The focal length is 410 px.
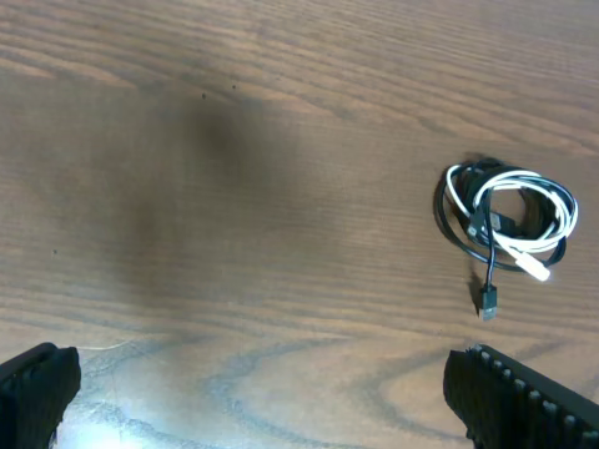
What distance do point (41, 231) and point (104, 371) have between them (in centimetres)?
10.4

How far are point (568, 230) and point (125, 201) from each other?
0.350 m

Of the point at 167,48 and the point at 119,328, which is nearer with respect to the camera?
the point at 119,328

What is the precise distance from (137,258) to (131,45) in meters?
0.172

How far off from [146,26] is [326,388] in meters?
0.316

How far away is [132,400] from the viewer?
0.257 m

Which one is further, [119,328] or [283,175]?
[283,175]

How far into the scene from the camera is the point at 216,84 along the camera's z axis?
32.5cm

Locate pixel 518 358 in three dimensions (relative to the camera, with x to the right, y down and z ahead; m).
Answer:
(0.179, 0.110, 0.346)

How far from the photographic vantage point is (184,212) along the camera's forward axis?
294 millimetres

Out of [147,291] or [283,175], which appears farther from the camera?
[283,175]

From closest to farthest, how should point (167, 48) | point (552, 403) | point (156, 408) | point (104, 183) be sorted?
point (552, 403) → point (156, 408) → point (104, 183) → point (167, 48)

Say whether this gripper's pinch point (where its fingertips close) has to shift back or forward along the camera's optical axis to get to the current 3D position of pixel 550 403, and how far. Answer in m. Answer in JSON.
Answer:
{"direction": "back", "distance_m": 0.022}

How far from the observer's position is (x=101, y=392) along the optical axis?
0.253 m

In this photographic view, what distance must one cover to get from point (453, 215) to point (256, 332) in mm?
197

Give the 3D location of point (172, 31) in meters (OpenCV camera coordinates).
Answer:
(-0.104, -0.159, 0.325)

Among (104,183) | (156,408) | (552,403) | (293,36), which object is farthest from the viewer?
(293,36)

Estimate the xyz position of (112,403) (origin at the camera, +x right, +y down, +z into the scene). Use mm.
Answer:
(-122, 117, 254)

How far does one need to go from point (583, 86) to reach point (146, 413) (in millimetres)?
511

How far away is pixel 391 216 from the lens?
0.342 m

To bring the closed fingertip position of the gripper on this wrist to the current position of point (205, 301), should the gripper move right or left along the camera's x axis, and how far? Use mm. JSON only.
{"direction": "left", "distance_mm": 58}

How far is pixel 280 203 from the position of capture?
12.47 inches

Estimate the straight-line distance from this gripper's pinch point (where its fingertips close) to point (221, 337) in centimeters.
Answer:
19.8

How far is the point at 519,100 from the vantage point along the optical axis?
413mm

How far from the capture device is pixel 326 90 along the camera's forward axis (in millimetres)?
353

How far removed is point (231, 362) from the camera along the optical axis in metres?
0.281

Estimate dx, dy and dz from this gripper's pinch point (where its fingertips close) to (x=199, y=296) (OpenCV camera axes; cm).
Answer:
(-6.3, 1.7, 18.9)
